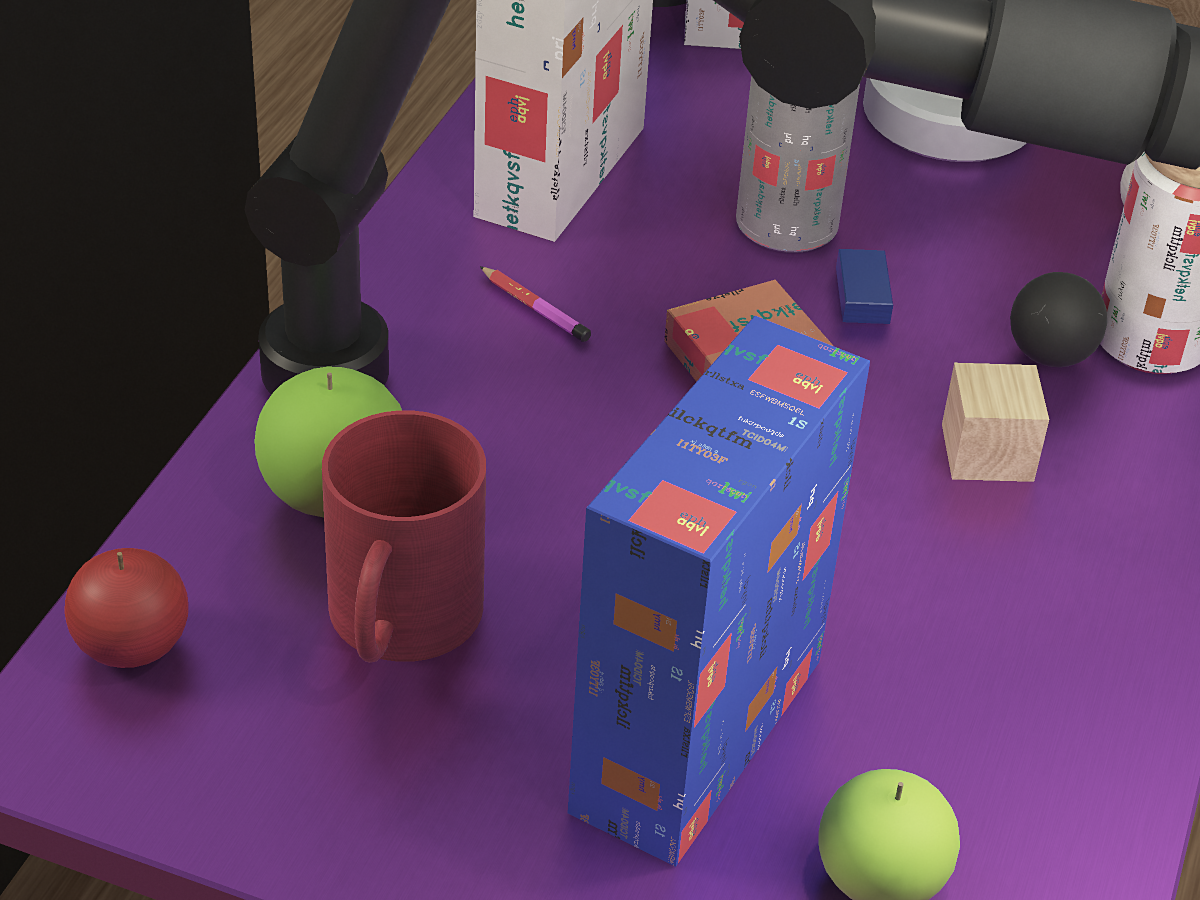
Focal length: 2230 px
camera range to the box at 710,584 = 3.0 ft
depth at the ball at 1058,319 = 4.3 ft
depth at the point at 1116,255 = 4.3 ft
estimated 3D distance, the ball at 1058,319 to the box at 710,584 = 1.5 ft
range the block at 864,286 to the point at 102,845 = 1.9 ft
